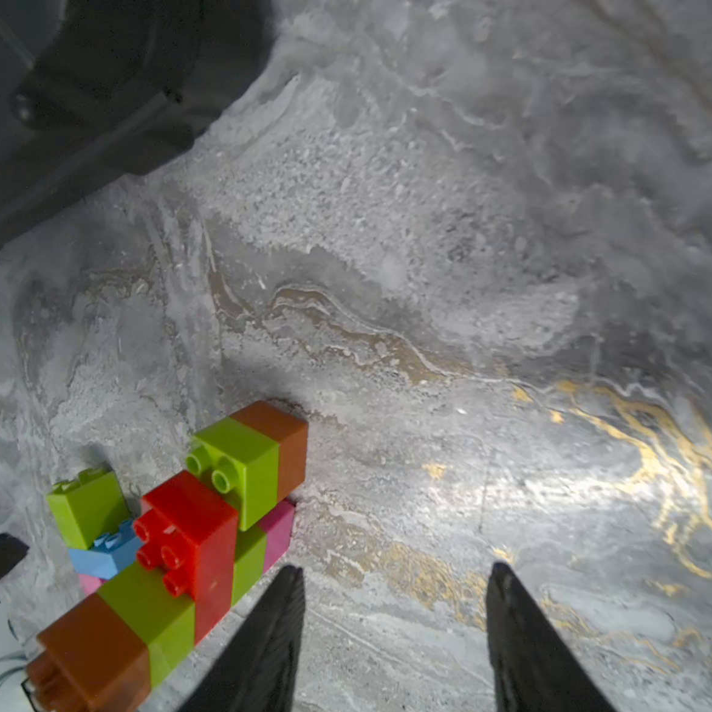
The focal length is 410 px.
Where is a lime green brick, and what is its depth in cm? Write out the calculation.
Location: (157, 616)
Edge pixels: (127, 567), (181, 660)
Size in pixels = √((181 - 127)² + (660 - 567)²) = 108 px
Real size ≈ 4.0 cm
Depth = focal length × real size / size in pixels = 410 × 4.0 / 108 = 15.2 cm
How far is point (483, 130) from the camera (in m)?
0.124
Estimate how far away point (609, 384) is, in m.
0.125
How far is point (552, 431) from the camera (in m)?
0.137
